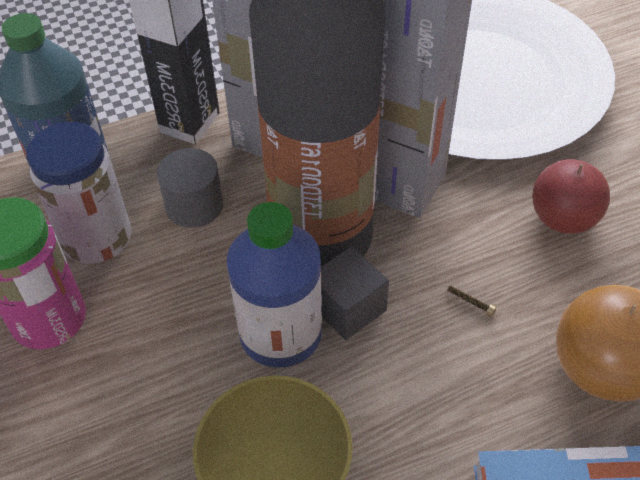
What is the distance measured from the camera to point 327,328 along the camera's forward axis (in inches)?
26.38

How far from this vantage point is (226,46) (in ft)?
2.280

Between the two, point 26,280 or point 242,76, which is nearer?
point 26,280

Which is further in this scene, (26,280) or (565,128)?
(565,128)

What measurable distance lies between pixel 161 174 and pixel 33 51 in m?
0.138

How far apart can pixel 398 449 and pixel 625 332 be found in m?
0.178

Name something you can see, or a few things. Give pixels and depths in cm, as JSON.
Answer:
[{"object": "cube", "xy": [352, 293], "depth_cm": 63.8}, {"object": "cylinder", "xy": [190, 187], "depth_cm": 70.0}]

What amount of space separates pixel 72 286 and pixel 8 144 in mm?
1223

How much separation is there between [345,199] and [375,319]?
0.105 meters

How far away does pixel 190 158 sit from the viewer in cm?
72.0

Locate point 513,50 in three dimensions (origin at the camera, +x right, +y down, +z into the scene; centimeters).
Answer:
(19.8, -19.4, 86.6)

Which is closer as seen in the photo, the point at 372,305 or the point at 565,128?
the point at 372,305

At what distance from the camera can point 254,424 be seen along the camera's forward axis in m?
0.615

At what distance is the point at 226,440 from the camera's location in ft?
1.984

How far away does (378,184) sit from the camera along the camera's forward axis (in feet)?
2.395

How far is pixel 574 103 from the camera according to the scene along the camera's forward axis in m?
0.806

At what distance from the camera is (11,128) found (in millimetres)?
1779

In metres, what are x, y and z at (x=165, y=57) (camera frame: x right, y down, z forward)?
(-0.132, -0.155, 0.720)
